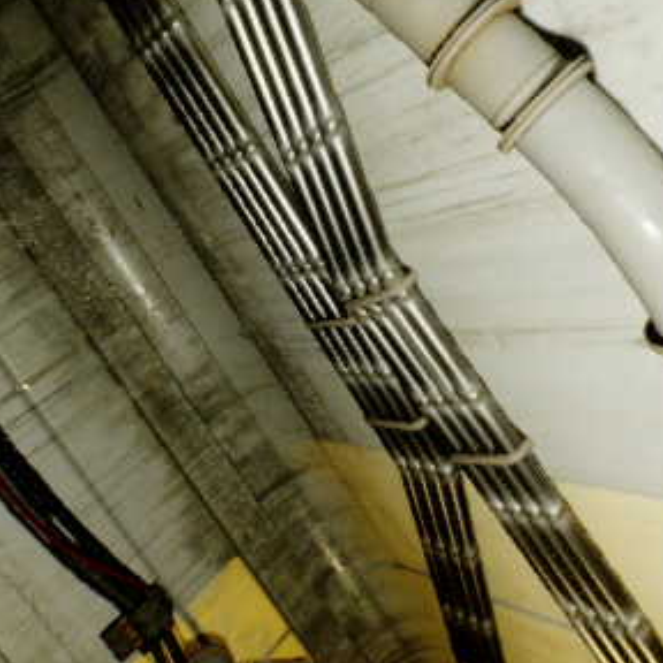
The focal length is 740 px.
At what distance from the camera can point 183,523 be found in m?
4.75

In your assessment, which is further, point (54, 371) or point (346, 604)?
point (346, 604)

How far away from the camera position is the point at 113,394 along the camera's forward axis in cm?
450

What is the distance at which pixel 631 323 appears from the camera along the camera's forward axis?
2.38 m

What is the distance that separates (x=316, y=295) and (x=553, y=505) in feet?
4.39

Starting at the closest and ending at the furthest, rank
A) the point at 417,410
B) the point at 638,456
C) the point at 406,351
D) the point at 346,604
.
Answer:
the point at 638,456
the point at 406,351
the point at 417,410
the point at 346,604

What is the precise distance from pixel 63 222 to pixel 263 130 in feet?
5.92

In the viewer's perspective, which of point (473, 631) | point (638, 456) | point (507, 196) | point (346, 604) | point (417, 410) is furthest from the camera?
point (346, 604)

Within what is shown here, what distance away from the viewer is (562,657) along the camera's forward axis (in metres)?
4.25

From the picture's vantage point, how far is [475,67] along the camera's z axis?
1.81 m

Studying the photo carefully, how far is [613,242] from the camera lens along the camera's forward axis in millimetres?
1874

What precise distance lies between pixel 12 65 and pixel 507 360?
324cm

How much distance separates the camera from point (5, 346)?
4.17 meters

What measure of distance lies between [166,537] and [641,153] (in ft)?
12.4

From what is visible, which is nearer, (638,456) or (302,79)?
(302,79)

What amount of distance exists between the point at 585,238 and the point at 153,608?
135 inches

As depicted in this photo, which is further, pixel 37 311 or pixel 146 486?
pixel 146 486

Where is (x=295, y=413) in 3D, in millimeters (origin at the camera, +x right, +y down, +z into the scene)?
(-223, 481, 4752)

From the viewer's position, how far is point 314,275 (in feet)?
11.1

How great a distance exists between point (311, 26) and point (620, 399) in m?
1.71

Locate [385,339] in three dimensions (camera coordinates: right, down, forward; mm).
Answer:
(236, 16, 3240)

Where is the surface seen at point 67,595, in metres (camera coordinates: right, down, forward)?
(-1.47, 1.43, 4.37)

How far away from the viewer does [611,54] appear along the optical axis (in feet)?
6.01
